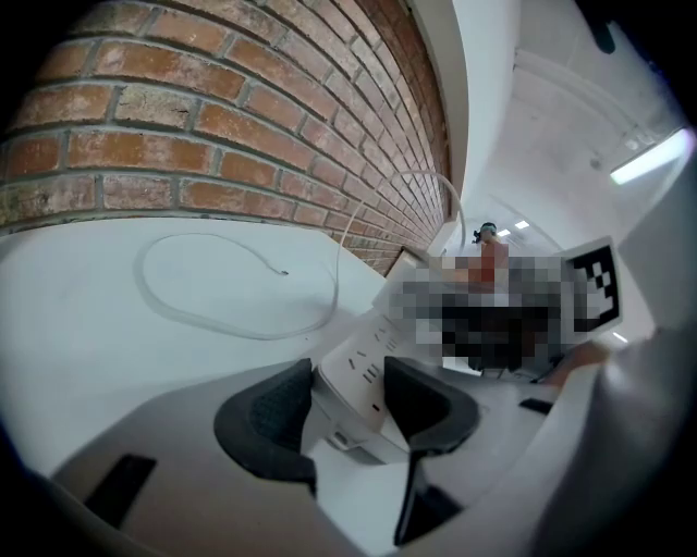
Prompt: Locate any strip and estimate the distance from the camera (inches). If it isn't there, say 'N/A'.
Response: [364, 364], 4.1 in

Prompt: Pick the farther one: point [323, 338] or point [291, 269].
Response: Point [291, 269].

